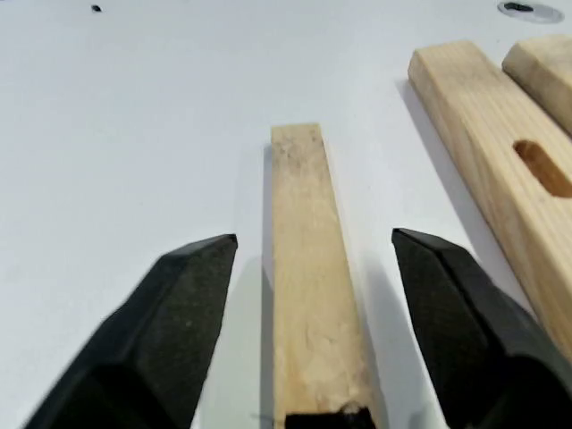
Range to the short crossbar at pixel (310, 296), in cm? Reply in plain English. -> Relative to the camera, the short crossbar at pixel (310, 296) sits at a depth of 8.8 centimetres.
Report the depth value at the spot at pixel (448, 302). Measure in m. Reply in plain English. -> The camera sees the spot at pixel (448, 302) at a depth of 0.063 metres.
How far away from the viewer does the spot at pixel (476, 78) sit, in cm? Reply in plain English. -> The depth of the spot at pixel (476, 78) is 16.3 centimetres.
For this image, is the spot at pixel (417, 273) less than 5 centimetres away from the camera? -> nope
